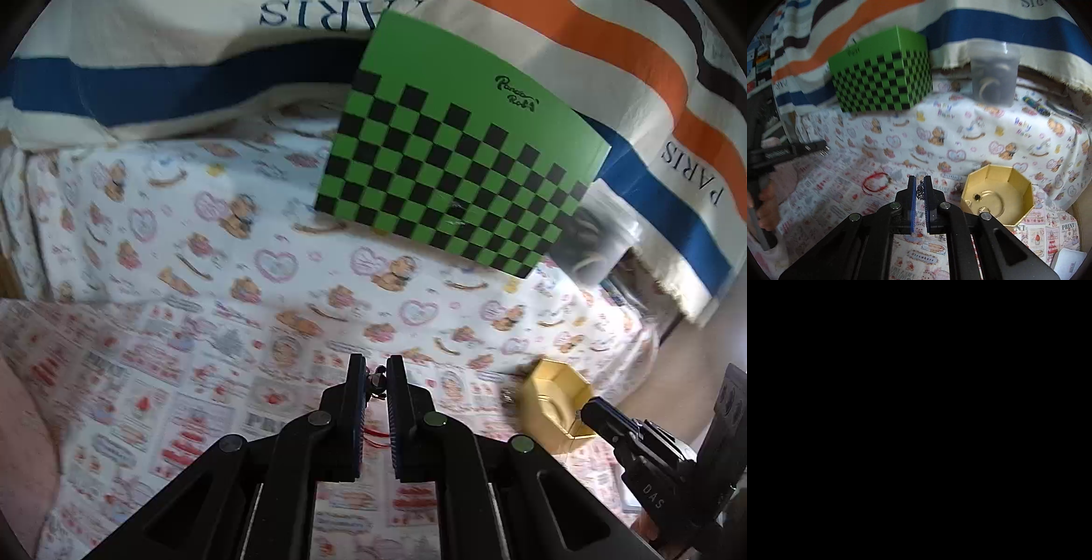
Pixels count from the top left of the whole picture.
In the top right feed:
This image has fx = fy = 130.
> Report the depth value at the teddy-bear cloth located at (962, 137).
About 21.2cm from the camera.
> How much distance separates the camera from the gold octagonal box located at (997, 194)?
19.9cm.
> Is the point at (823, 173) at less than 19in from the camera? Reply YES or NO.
YES
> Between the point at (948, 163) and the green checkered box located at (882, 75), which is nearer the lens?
Pretty sure it's the green checkered box located at (882, 75).
